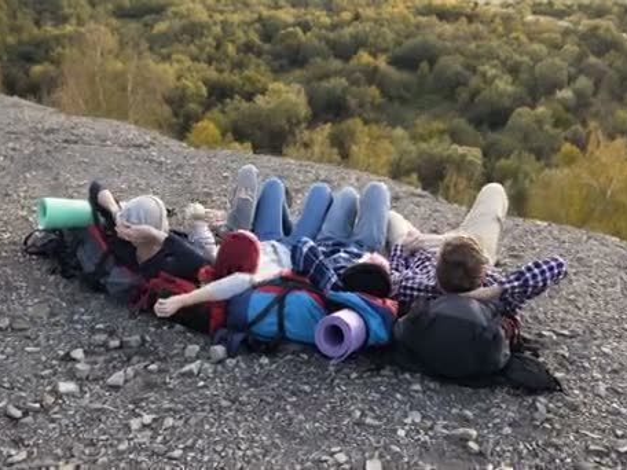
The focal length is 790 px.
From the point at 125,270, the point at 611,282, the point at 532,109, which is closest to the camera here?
the point at 125,270

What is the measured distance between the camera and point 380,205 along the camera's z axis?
519cm

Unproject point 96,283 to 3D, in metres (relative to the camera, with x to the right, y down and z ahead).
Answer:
(-1.36, 0.31, 4.95)

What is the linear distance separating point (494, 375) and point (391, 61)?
148ft

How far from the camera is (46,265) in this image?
17.5ft

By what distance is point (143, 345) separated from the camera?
4469 millimetres

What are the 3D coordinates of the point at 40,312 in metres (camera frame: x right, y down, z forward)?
(-1.66, 0.47, 4.76)

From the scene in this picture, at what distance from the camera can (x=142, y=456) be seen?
11.9 feet

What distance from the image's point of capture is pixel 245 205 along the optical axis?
17.5 feet

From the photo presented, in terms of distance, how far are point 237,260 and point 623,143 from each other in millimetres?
15483

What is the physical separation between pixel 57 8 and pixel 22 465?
1941 inches

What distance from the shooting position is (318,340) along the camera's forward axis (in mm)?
4231

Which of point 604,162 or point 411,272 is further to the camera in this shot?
point 604,162

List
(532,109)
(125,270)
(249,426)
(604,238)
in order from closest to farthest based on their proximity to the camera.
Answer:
(249,426), (125,270), (604,238), (532,109)

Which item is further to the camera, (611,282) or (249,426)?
(611,282)

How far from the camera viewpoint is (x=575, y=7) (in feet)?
215

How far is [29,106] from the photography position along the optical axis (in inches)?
502

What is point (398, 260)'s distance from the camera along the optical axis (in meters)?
4.93

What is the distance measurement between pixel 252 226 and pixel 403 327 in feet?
5.29

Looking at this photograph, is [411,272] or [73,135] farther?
[73,135]

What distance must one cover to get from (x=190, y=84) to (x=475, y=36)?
24513 mm

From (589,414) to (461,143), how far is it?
109 feet

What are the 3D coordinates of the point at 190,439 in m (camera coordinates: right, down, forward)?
(-0.59, 0.97, 3.76)
